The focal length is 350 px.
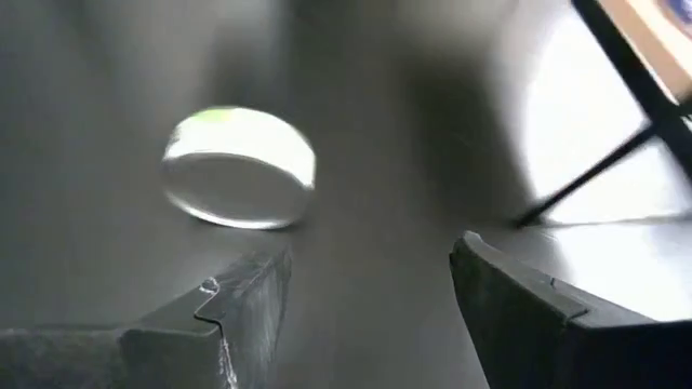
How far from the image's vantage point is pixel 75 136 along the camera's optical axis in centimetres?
25.6

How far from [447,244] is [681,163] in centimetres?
29.2

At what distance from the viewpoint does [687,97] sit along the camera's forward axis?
0.164 meters

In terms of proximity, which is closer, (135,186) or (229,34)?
(135,186)

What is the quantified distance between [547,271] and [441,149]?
128 millimetres

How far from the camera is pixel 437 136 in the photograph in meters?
0.316

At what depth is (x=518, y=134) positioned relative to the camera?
0.336 metres

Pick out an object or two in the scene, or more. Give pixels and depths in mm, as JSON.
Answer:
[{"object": "can", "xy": [239, 168], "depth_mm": 186}]

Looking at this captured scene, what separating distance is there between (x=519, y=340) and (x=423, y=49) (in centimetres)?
35.8

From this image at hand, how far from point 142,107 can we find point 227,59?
86 millimetres

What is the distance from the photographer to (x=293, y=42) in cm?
34.4

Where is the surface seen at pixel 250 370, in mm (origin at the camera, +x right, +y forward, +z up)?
(-18, 69, -35)

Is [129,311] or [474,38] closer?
[129,311]

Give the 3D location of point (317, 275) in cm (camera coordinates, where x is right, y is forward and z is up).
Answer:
(-1.8, 23.7, -5.6)

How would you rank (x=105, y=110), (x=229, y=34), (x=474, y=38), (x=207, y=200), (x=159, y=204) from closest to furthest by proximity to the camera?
(x=207, y=200)
(x=159, y=204)
(x=105, y=110)
(x=229, y=34)
(x=474, y=38)

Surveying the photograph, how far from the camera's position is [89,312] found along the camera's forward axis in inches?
7.98

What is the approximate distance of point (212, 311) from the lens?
61mm

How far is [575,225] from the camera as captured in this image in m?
0.295
